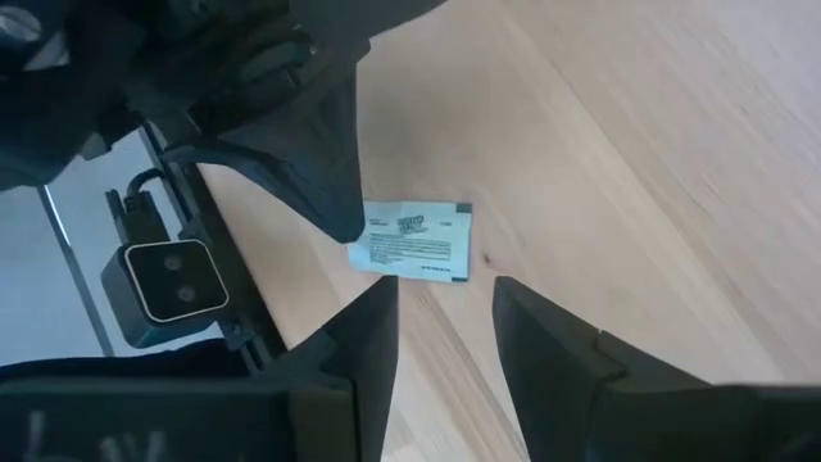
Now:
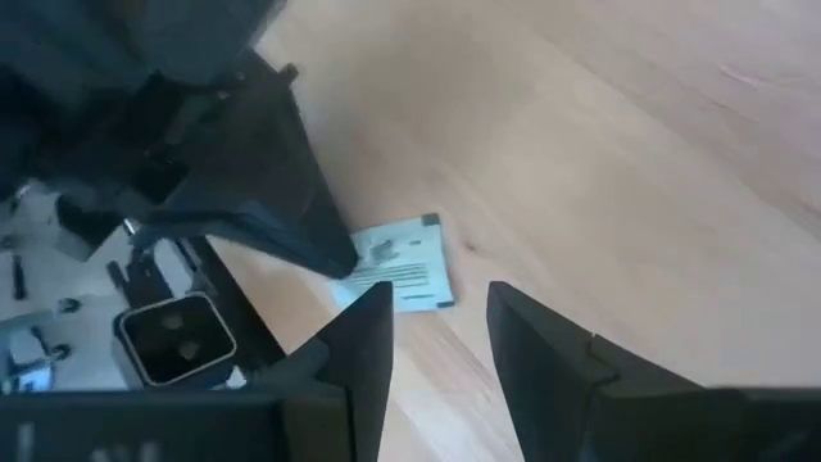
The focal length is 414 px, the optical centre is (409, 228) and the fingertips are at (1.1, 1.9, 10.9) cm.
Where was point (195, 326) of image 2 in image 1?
[192, 271]
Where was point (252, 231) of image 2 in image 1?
[283, 180]
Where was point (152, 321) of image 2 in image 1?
[154, 259]
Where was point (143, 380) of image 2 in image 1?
[144, 314]
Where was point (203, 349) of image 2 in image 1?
[198, 295]
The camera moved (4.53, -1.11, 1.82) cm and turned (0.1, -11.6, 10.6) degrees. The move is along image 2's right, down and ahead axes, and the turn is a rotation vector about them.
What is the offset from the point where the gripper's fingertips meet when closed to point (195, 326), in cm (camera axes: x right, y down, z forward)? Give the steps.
In image 1: (192, 271)
Lens distortion: small
Without the rotation = (192, 271) rotated by (-0.1, 11.6, -10.6) degrees = (300, 297)
Disparity in x = 300 − 195 = 105 px
Pixels from centre = 300 − 409 = -109 px
Depth = (focal length × move right − pixels from centre × move ahead) / disparity = (414 × 4.53 − (-109) × 1.82) / 105 = (1875.42 − (-198.38)) / 105 = 2073.8 / 105 = 19.8 cm
Right of the camera = (x − centre x) × depth / focal length = (195 − 409) × 19.8 / 414 = -10.2 cm
Down from the camera = (y − centre y) × depth / focal length = (326 − 228) × 19.8 / 414 = 4.7 cm
From the fingertips = (right, down, depth) − fingertips = (-10.2, 4.7, 19.8) − (1.1, 1.9, 10.9) = (-11.3, 2.8, 8.9) cm
Between the fingers? no
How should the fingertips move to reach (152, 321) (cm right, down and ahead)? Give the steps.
In image 1: (154, 259)
Lens distortion: small
Without the rotation = (154, 259) rotated by (-0.1, 11.6, -10.6) degrees = (266, 292)
Disparity in x = 266 − 152 = 114 px
Pixels from centre = 266 − 409 = -143 px
Depth = (focal length × move right − pixels from centre × move ahead) / disparity = (414 × 4.53 − (-143) × 1.82) / 114 = (1875.42 − (-260.26)) / 114 = 2135.68 / 114 = 18.7 cm
Right of the camera = (x − centre x) × depth / focal length = (152 − 409) × 18.7 / 414 = -11.6 cm
Down from the camera = (y − centre y) × depth / focal length = (321 − 228) × 18.7 / 414 = 4.2 cm
From the fingertips = (right, down, depth) − fingertips = (-11.6, 4.2, 18.7) − (1.1, 1.9, 10.9) = (-12.7, 2.3, 7.8) cm
Between the fingers? no
